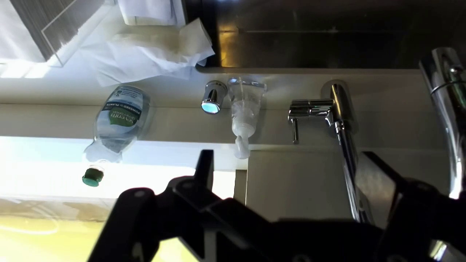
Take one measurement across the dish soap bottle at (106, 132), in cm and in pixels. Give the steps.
True size ≈ 7.4 cm
Endpoints: (94, 124), (128, 146)
Apparent size = √((128 − 94)² + (146 − 124)²) = 40 px
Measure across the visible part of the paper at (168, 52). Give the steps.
True size ≈ 22.5 cm
Endpoints: (92, 68), (211, 44)
Apparent size = √((211 − 92)² + (68 − 44)²) = 121 px
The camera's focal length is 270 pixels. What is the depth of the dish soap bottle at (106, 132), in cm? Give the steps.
Distance = focal length × true size ÷ apparent size = 270 × 7.4 ÷ 40 = 50.0 cm
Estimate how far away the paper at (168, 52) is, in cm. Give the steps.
Distance = focal length × true size ÷ apparent size = 270 × 22.5 ÷ 121 = 50.2 cm
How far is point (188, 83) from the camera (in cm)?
56.4
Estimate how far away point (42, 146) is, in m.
0.60
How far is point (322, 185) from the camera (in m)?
0.51
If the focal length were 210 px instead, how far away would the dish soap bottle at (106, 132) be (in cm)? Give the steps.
Distance = focal length × true size ÷ apparent size = 210 × 7.4 ÷ 40 = 38.9 cm
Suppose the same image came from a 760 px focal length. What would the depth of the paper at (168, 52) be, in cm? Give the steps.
Distance = focal length × true size ÷ apparent size = 760 × 22.5 ÷ 121 = 141.3 cm
